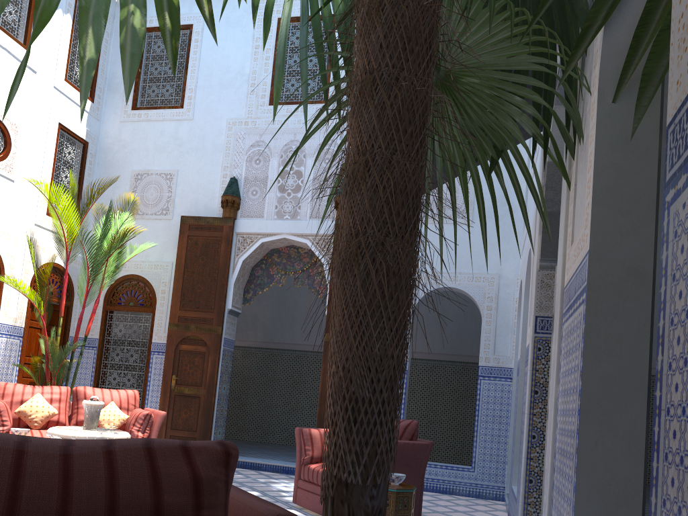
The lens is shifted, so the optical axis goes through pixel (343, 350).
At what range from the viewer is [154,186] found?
6.38 metres

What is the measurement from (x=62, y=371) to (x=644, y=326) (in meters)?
5.23

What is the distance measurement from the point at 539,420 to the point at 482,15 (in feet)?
6.58

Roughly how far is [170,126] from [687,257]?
6.58m

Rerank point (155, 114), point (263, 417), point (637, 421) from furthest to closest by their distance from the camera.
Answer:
point (263, 417), point (155, 114), point (637, 421)

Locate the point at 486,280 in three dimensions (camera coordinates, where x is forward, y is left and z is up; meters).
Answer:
(5.46, -1.32, 0.65)

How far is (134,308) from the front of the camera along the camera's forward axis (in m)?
6.29

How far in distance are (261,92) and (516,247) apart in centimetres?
313

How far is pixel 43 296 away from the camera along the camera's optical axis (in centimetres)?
519

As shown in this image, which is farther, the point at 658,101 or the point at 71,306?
the point at 71,306

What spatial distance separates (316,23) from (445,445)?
613 centimetres

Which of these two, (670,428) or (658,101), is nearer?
(670,428)

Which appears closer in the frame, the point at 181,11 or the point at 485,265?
the point at 485,265

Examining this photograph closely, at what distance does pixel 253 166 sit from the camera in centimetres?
613

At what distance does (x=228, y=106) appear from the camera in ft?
20.6

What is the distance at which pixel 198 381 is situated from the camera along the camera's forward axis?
5943mm

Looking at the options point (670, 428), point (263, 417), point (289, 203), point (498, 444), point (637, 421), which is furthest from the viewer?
point (263, 417)

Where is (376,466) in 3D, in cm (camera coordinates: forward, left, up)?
(98, -5, -19)

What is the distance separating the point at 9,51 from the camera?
17.5 feet

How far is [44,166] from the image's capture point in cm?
584

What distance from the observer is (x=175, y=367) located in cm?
599

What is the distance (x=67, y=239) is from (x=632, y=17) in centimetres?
508

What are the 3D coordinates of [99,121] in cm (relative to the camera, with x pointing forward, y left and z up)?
(659, 274, 257)
